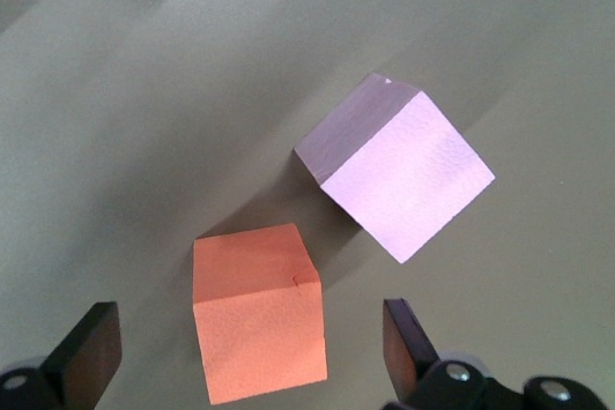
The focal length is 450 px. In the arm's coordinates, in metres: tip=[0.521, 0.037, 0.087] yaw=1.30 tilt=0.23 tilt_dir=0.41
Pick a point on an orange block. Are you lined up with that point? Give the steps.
Orange block: pixel (258, 305)
Where the gripper would land: (237, 204)
Gap right in the picture: about 0.005 m
Gap up in the picture: about -0.023 m
Picture right, in the arm's axes = (cos(yaw), sin(yaw)) = (cos(1.30), sin(1.30)) = (0.267, 0.964)
Picture up, in the arm's axes = (-sin(yaw), cos(yaw)) = (-0.964, 0.267)
Move = gap right * picture right + gap up * picture up = 0.005 * (0.267, 0.964) + (-0.023) * (-0.964, 0.267) = (0.024, -0.001) m
Goal = tip + move = (0.521, 0.037) + (0.024, -0.001) = (0.545, 0.036) m
Distance to move = sqrt(0.024^2 + (-0.001)^2) = 0.024 m
Lined up (within 0.02 m)? 0.024 >= 0.02, so no
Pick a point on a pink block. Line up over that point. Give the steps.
Pink block: pixel (386, 155)
Where the gripper would land: (237, 204)
Gap right in the picture: about 0.062 m
Gap up in the picture: about 0.044 m
Picture right, in the arm's axes = (cos(yaw), sin(yaw)) = (cos(1.30), sin(1.30)) = (0.267, 0.964)
Picture up, in the arm's axes = (-sin(yaw), cos(yaw)) = (-0.964, 0.267)
Move = gap right * picture right + gap up * picture up = 0.062 * (0.267, 0.964) + 0.044 * (-0.964, 0.267) = (-0.026, 0.072) m
Goal = tip + move = (0.521, 0.037) + (-0.026, 0.072) = (0.495, 0.109) m
Distance to move = sqrt((-0.026)^2 + 0.072^2) = 0.077 m
Lined up already (within 0.02 m)? 0.077 >= 0.02, so no
